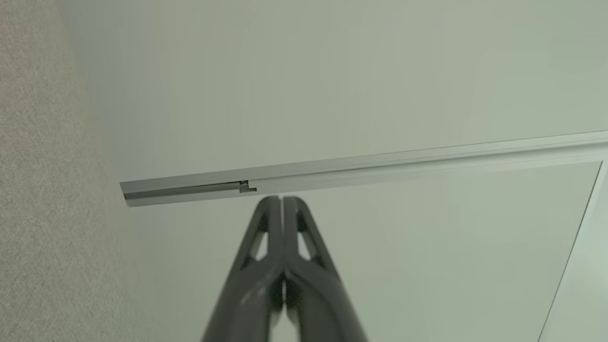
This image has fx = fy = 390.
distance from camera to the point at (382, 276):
94.9 centimetres
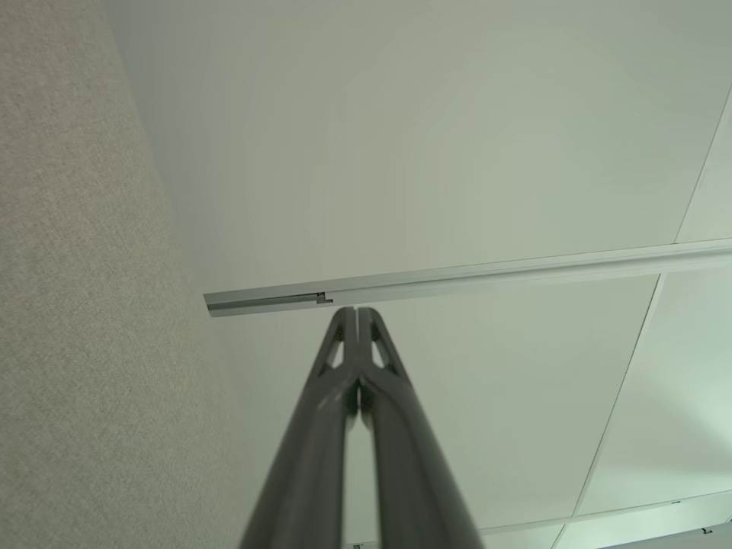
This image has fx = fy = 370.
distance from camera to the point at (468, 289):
81.5 centimetres
